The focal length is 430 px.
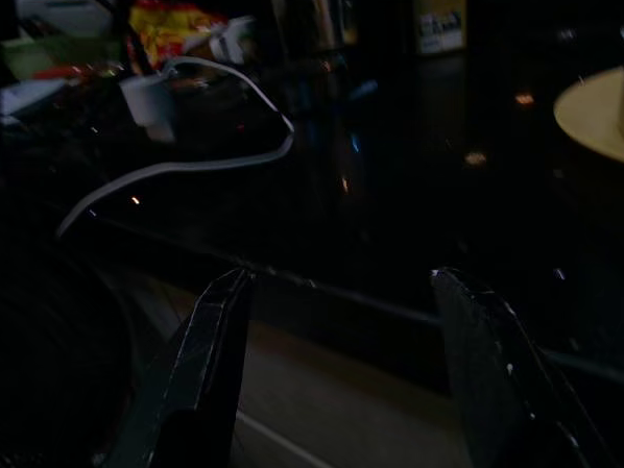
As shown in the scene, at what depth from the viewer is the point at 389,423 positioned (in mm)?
271

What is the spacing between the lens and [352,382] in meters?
0.27

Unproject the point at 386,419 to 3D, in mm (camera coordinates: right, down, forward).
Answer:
(47, 118, 271)

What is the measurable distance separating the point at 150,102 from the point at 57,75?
0.70m

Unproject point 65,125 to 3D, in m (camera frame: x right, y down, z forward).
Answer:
(-0.358, -0.157, 0.616)

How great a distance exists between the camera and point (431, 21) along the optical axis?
557 mm

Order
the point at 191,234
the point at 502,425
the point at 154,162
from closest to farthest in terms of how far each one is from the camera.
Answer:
the point at 502,425 < the point at 191,234 < the point at 154,162

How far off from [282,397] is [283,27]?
0.44 m

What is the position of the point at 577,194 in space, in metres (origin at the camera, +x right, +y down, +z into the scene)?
(0.138, -0.021, 0.221)

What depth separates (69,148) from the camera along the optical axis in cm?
52.0

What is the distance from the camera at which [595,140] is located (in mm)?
236

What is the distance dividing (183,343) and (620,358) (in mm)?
138

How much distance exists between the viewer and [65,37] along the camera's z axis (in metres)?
0.89

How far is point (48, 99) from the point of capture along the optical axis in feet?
2.53

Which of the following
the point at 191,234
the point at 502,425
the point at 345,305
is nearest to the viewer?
the point at 502,425

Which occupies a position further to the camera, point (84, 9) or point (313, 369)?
point (84, 9)

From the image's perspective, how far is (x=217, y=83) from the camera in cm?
50.8

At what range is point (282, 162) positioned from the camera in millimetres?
351

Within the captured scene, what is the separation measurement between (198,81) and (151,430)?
0.54 metres

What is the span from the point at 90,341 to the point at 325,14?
0.44 m

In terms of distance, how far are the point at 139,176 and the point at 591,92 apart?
13.05 inches

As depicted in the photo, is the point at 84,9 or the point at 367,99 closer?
the point at 367,99
